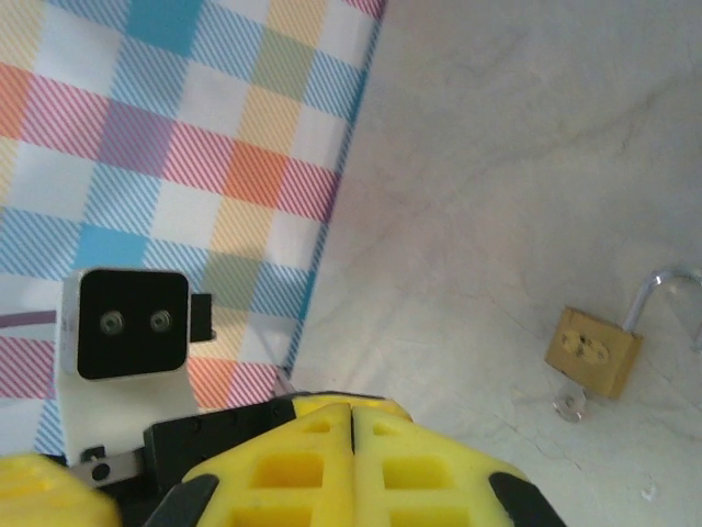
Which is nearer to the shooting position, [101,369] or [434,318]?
[101,369]

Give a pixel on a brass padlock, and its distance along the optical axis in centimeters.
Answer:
(593, 350), 24.8 centimeters

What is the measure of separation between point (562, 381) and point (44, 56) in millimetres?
682

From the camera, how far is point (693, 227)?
23.1cm

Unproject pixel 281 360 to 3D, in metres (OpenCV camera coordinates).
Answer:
(-0.112, 0.167, 0.752)

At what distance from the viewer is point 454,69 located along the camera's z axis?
0.460 meters

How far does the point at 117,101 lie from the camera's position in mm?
585

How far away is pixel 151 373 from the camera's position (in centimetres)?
16.8

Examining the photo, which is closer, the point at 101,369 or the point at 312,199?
the point at 101,369

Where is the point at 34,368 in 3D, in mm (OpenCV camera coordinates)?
(-437, 145, 599)

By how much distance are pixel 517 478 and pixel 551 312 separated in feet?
0.865

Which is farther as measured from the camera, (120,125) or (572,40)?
(120,125)

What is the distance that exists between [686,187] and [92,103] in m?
0.651

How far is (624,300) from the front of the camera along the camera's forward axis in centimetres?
25.5

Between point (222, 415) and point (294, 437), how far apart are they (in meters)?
0.113

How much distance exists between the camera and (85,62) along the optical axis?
22.17 inches

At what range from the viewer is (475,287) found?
0.368m

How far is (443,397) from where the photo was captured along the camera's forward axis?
0.375 m
